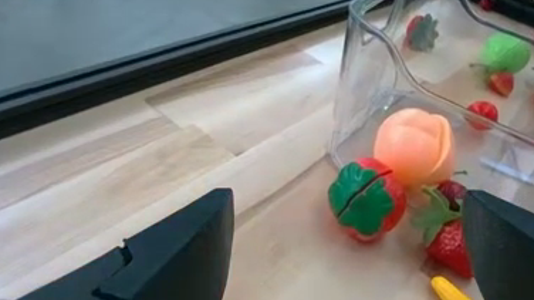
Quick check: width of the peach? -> approximately 50 millimeters
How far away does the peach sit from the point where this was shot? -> approximately 279 millimeters
